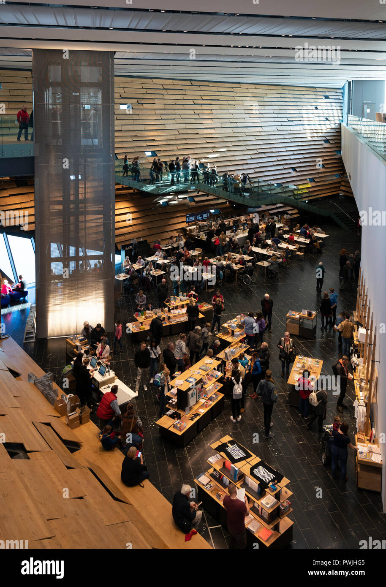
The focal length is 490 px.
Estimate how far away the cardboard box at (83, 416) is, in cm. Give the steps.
Endpoints: (83, 406), (83, 424)
Physical span ≈ 34.9 cm
Span in pixels = 424 - 406 = 18 px
Depth = focal length × physical span / span in pixels = 490 × 34.9 / 18 = 950.1 cm
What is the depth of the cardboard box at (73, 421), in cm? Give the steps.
Endpoints: (73, 412), (73, 429)
Physical span ≈ 31.8 cm
Span in pixels = 429 - 412 = 17 px
Depth = focal length × physical span / span in pixels = 490 × 31.8 / 17 = 916.6 cm
